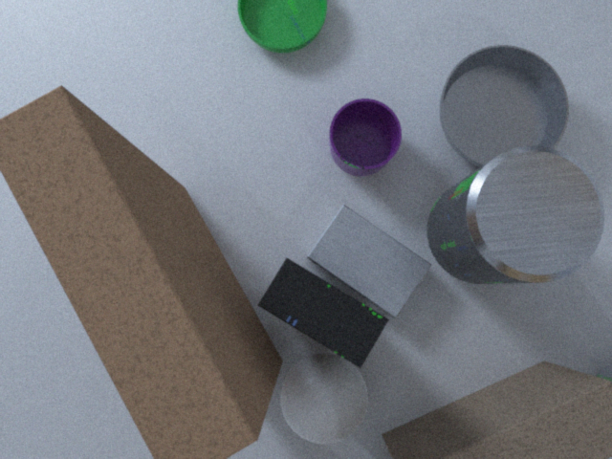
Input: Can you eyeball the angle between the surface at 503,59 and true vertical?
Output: 16 deg
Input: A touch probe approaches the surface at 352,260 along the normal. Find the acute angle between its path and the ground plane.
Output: 90 deg
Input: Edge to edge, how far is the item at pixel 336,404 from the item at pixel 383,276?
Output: 4 cm
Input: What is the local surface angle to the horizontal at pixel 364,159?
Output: 0 deg
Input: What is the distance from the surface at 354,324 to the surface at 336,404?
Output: 9 cm
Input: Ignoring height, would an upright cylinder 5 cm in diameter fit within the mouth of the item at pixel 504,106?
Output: Yes
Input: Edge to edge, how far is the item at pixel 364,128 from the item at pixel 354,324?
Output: 8 cm
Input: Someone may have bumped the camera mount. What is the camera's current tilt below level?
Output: 84 deg
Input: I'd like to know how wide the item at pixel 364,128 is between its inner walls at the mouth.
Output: 4 cm
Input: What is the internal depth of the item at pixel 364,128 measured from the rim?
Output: 3 cm
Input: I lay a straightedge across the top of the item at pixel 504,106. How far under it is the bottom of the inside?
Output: 2 cm
